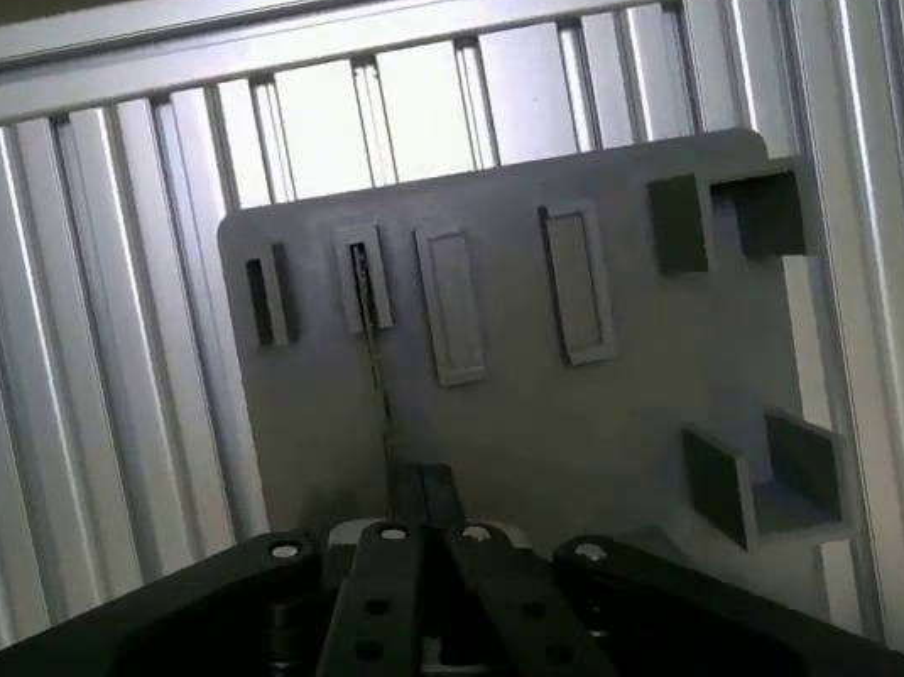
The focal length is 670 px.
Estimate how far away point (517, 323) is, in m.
0.249
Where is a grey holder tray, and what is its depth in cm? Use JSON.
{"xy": [585, 318], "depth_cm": 24.1}
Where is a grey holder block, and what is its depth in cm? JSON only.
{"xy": [796, 503], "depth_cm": 23.1}
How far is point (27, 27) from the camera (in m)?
0.254
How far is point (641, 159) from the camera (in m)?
0.246
